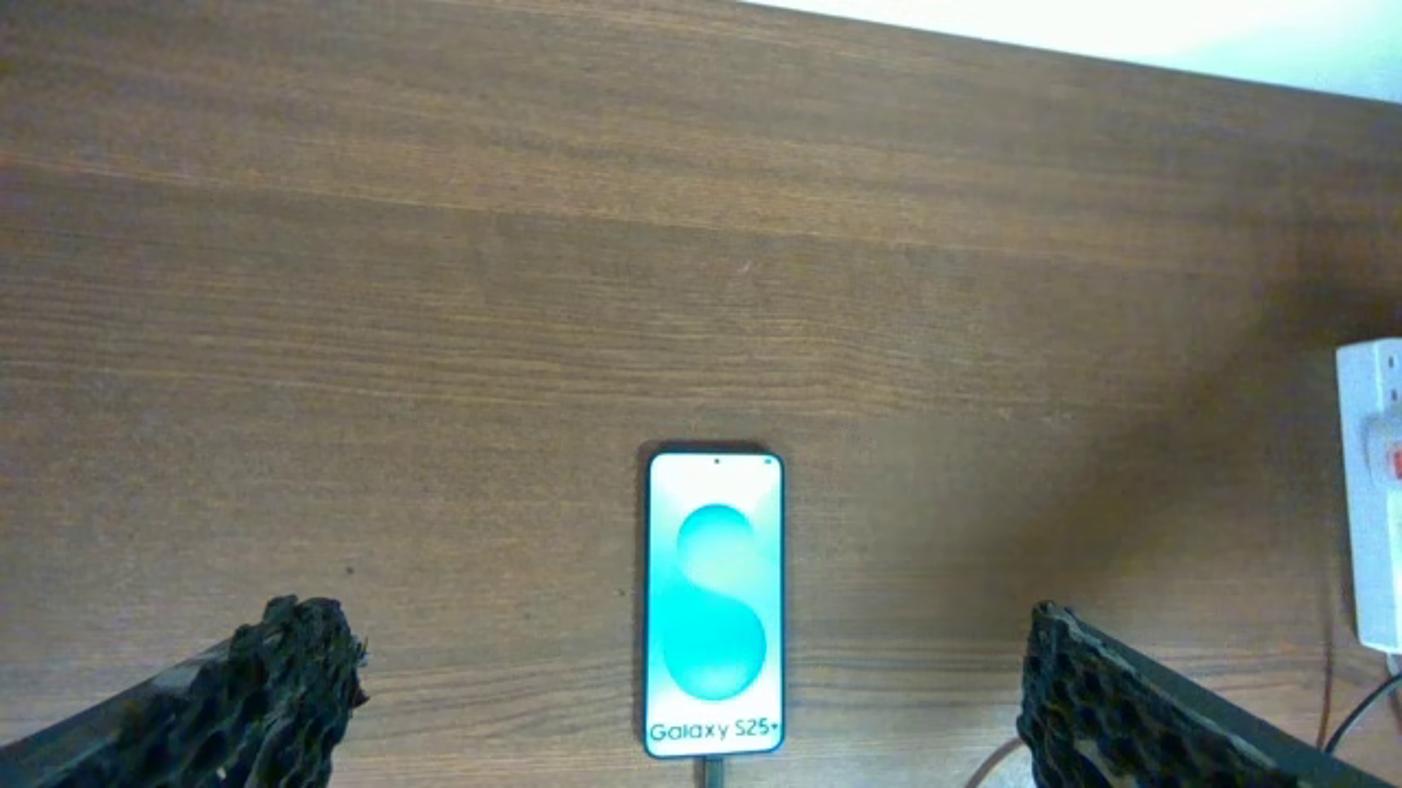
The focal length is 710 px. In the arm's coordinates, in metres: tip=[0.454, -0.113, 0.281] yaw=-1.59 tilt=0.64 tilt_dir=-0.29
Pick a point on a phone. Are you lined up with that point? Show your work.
Phone: pixel (713, 622)
Where the gripper would land if lowered vertically: (588, 543)
Error right in the image ≈ 0.066 m
Error up in the image ≈ -0.040 m
Image right, in the arm's axes = (cos(yaw), sin(yaw)) = (cos(-1.59), sin(-1.59)) = (-0.019, -1.000)
Image up, in the arm's axes = (-sin(yaw), cos(yaw)) = (1.000, -0.019)
Move = error right × image right + error up × image up = 0.066 × (-0.019, -1.000) + (-0.040) × (1.000, -0.019) = (-0.041, -0.065) m
Target = tip + move = (0.454, -0.113) + (-0.041, -0.065) = (0.413, -0.178) m
Distance to move = √((-0.041)² + (-0.065)²) = 0.077 m
Lined up (within 0.02 m)? 0.077 ≥ 0.02, so no
